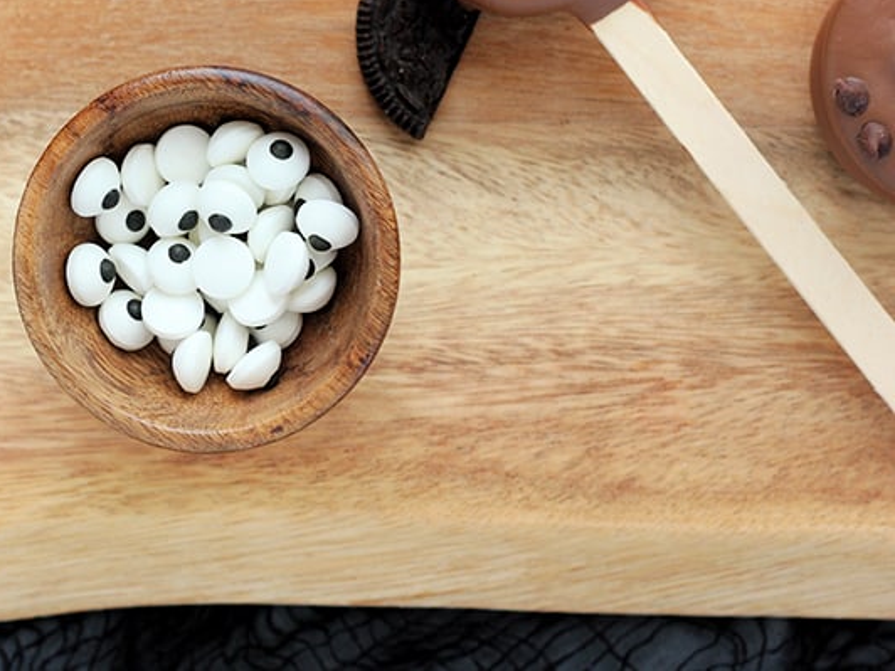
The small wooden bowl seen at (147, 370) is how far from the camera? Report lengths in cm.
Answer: 39.5
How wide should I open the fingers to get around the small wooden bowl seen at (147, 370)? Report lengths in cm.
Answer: 6.7
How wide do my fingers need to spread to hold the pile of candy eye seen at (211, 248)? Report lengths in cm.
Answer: 5.2
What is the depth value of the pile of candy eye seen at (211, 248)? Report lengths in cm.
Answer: 38.6
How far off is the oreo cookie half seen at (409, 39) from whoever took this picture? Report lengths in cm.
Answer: 40.5
